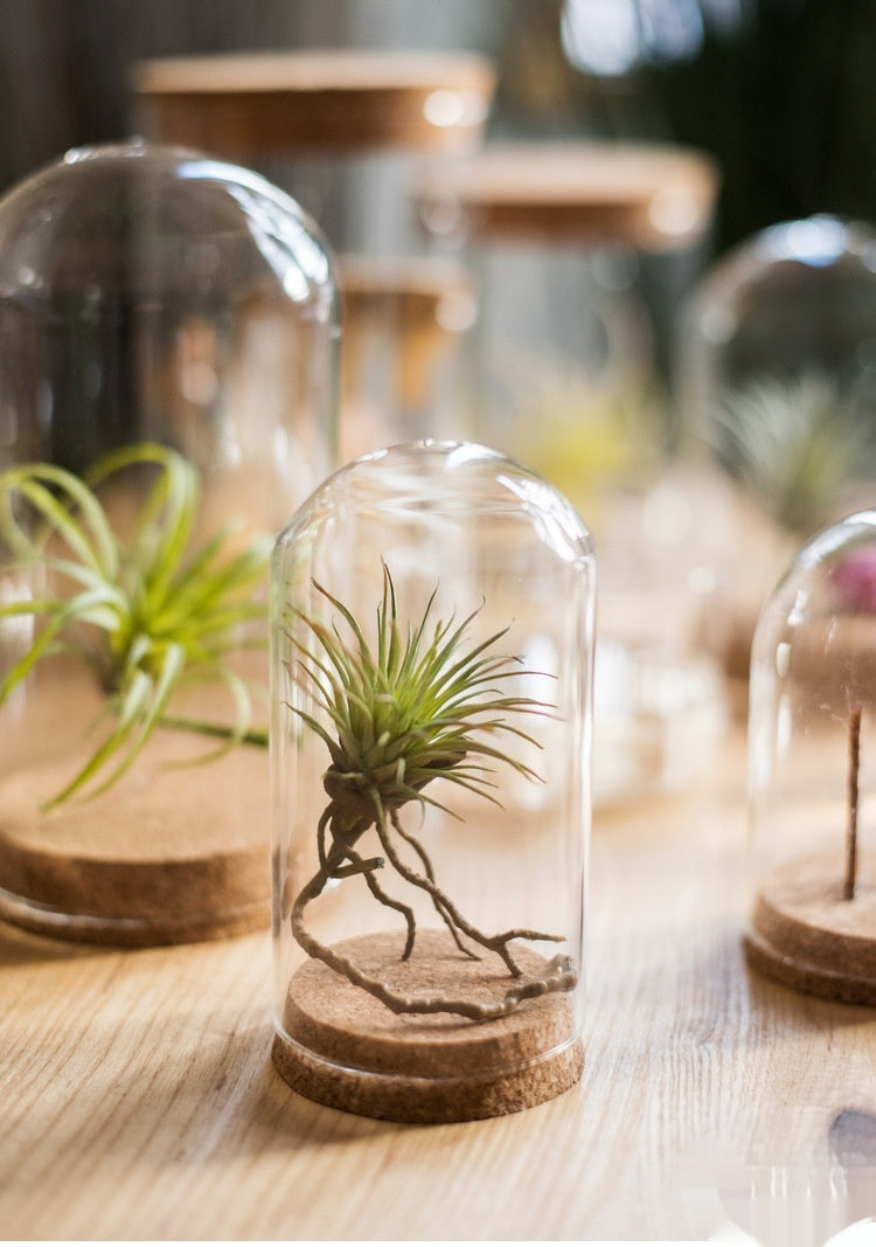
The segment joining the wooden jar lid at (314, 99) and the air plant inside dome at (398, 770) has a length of 32.9 cm.
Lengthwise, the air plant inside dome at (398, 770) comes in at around 9.9 cm.
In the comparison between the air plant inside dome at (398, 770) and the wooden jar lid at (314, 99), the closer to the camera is the air plant inside dome.
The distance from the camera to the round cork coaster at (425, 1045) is 48.5 cm.
